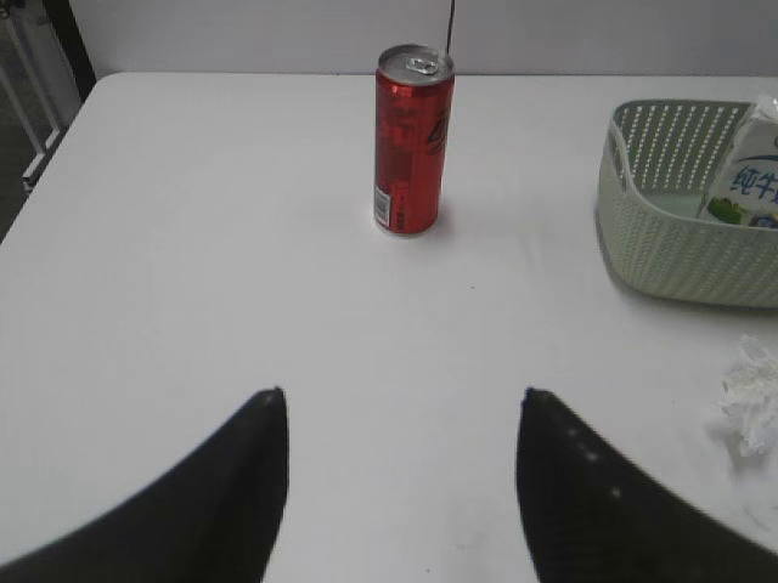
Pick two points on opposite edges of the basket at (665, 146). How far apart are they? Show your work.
Actual span ≈ 16.1 cm
Opposite edges: (687, 101), (687, 300)
Apparent span = 300 − 101 = 199 px
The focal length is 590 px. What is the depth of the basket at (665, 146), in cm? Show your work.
Distance from the camera = focal length × actual span ÷ apparent span = 590 × 16.1 ÷ 199 = 47.7 cm
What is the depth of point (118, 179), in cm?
56.2
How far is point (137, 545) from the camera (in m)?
0.068
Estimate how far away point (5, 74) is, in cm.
173.3
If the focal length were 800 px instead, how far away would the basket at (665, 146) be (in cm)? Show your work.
Distance from the camera = focal length × actual span ÷ apparent span = 800 × 16.1 ÷ 199 = 64.7 cm
